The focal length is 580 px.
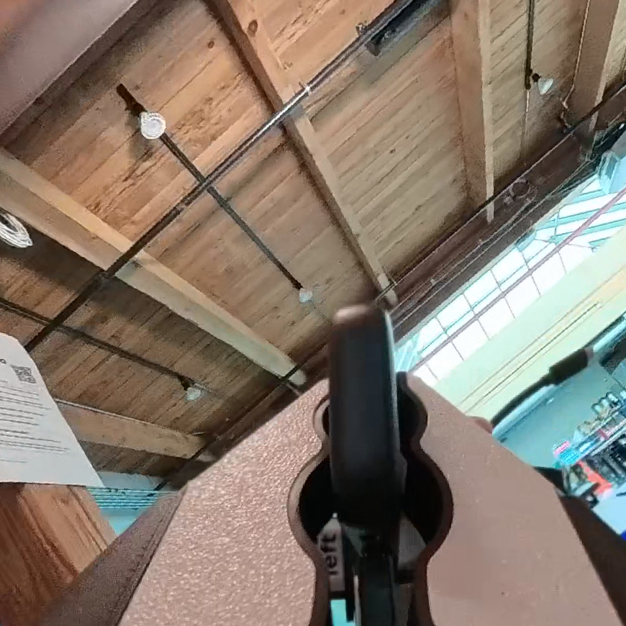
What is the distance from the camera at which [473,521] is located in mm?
81

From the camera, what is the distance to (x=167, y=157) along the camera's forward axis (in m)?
3.457

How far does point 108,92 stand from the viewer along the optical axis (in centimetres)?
301.7

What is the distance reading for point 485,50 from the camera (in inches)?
154.13

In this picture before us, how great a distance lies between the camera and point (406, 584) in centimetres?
14.4
